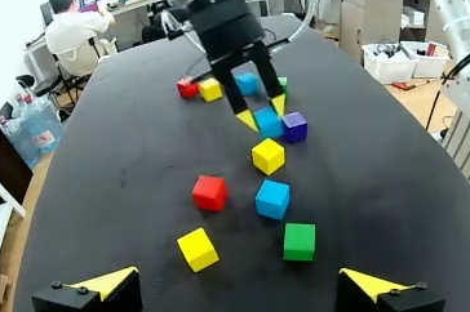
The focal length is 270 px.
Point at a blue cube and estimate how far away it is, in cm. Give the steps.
Pixel: (274, 194)
Opposite edges: (267, 216), (278, 181)
Apparent span = sqrt((278 - 267)**2 + (216 - 181)**2) = 37 px
Physical span ~ 4.1 cm
Depth = focal length * physical span / apparent span = 270 * 4.1 / 37 = 29.9 cm
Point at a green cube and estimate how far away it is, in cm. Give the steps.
Pixel: (300, 235)
Opposite edges: (299, 224), (299, 261)
Apparent span = 261 - 224 = 37 px
Physical span ~ 3.7 cm
Depth = focal length * physical span / apparent span = 270 * 3.7 / 37 = 27.0 cm
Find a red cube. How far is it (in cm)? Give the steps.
Pixel: (212, 190)
Opposite edges: (207, 209), (213, 177)
Apparent span = sqrt((213 - 207)**2 + (209 - 177)**2) = 33 px
Physical span ~ 4.0 cm
Depth = focal length * physical span / apparent span = 270 * 4.0 / 33 = 32.7 cm
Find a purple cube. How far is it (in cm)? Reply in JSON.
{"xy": [295, 123], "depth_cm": 37.5}
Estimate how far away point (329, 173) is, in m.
0.345
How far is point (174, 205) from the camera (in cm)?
34.4
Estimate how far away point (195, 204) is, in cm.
34.2
